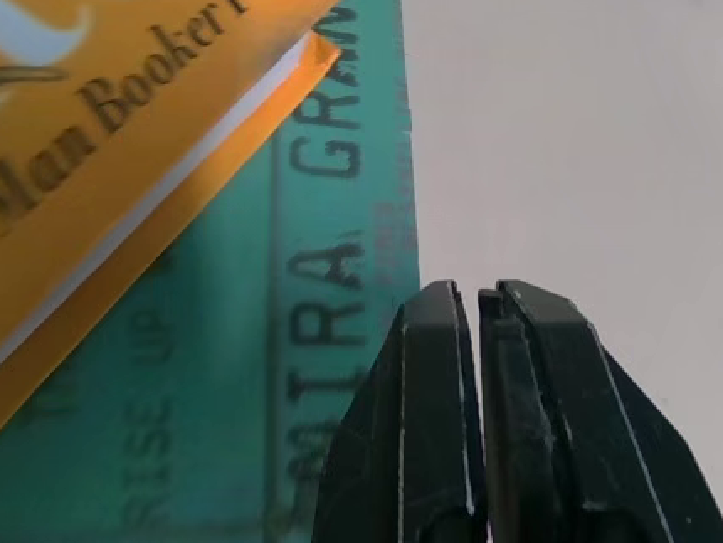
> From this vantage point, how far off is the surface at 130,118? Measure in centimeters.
~10.6 centimeters.
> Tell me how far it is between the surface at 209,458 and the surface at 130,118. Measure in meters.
~0.056 meters.
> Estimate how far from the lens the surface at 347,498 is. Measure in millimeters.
~64 millimeters.
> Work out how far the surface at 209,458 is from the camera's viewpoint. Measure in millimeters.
~112 millimeters.
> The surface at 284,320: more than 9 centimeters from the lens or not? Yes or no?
Yes.
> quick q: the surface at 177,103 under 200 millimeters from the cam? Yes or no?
Yes.
